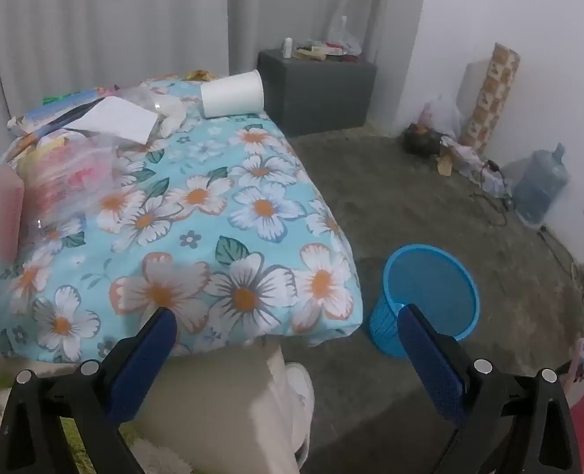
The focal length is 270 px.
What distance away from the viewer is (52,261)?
17.9 cm

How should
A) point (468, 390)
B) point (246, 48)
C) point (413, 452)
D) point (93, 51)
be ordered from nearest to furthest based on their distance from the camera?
1. point (468, 390)
2. point (413, 452)
3. point (93, 51)
4. point (246, 48)

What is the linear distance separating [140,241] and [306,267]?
0.474 feet

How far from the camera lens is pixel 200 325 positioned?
174mm

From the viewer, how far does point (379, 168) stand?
3.745ft

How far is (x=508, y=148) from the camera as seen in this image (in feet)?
3.731

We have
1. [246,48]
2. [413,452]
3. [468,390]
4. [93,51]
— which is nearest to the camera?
[468,390]

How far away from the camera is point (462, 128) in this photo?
135.7 cm

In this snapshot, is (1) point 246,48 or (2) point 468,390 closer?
(2) point 468,390

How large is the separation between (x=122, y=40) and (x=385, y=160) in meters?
1.314

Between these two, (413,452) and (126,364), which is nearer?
(126,364)

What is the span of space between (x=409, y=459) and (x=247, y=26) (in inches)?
63.46

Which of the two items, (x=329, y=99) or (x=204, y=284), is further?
(x=329, y=99)

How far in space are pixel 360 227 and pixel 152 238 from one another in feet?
2.472

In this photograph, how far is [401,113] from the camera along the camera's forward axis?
4.425 ft

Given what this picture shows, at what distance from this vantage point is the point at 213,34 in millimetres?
923

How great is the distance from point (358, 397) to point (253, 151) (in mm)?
548

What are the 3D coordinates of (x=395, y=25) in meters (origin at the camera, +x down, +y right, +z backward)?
(-1.121, 0.553, -1.043)

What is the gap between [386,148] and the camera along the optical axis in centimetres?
128.7

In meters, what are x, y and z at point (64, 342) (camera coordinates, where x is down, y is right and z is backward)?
(0.081, -0.174, -0.143)

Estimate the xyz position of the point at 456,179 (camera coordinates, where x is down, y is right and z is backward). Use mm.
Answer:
(-287, 824, -1171)

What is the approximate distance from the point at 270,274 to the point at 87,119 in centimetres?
28.0

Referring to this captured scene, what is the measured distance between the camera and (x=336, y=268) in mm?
217
